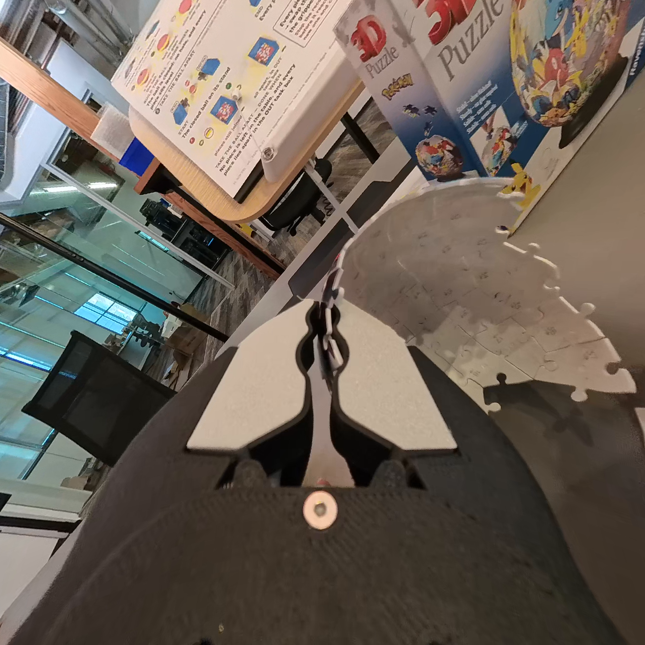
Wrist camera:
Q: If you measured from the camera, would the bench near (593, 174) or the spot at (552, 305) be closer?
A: the spot at (552, 305)
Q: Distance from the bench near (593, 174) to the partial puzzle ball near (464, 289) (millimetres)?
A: 146 millimetres
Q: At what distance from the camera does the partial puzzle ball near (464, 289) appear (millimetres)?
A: 174 millimetres
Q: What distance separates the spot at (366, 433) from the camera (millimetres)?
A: 66 millimetres
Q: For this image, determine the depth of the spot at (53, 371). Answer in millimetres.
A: 923 millimetres
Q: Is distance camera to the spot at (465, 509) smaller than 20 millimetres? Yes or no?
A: no
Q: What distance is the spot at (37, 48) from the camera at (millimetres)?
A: 2497 millimetres
